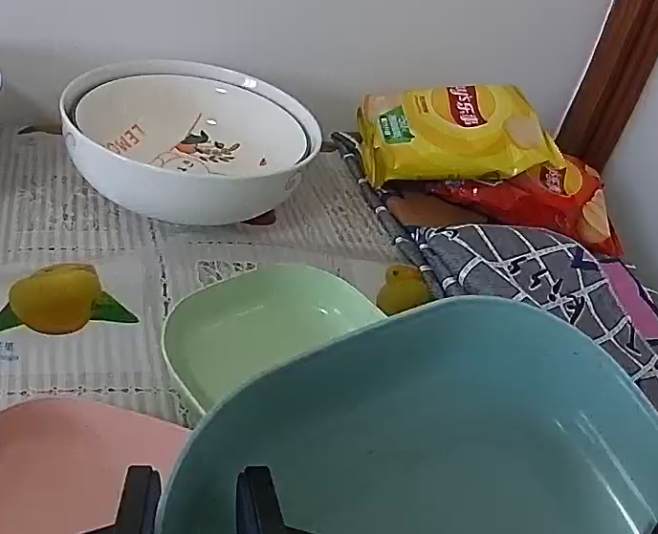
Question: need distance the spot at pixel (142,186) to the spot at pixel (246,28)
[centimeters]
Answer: Around 23.9 cm, point to point.

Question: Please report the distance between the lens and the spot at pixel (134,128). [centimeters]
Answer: I'd say 46.6 cm.

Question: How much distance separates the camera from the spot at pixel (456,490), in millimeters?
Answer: Close to 150 mm.

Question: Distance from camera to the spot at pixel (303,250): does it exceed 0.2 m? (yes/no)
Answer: yes

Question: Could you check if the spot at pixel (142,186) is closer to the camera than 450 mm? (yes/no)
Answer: yes

